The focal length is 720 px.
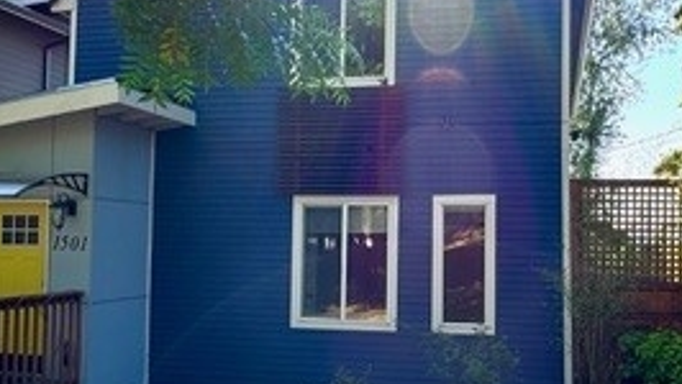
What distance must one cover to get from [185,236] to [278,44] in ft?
22.6

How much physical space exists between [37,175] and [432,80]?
4.34m

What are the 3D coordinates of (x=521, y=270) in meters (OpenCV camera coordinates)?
(2.00, 0.86, 7.66)

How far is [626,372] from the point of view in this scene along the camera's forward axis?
7204 millimetres

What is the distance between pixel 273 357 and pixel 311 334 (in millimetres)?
534

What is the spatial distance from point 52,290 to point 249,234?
2124 millimetres

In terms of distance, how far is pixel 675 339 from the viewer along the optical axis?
23.1 ft

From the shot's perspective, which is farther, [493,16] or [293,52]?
[493,16]

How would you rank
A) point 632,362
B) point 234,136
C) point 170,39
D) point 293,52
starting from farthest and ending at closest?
point 234,136
point 632,362
point 293,52
point 170,39

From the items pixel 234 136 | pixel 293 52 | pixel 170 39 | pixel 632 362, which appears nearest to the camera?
pixel 170 39

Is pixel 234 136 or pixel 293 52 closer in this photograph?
pixel 293 52

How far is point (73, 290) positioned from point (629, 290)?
5.90 metres

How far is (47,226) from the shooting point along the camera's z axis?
8291 mm

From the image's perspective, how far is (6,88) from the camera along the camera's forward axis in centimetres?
1372

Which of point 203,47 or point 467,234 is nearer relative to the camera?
point 203,47

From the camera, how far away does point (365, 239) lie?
27.3 feet

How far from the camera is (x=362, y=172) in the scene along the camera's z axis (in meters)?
8.30

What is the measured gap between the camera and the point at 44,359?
24.5 feet

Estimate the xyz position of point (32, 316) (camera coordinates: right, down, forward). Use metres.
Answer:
(-2.92, 1.22, 7.42)

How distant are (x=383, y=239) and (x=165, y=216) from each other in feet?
8.82

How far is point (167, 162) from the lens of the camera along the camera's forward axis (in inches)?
358

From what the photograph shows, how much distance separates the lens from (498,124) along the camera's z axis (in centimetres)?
792

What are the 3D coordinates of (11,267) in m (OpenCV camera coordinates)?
(-3.52, 0.85, 8.44)
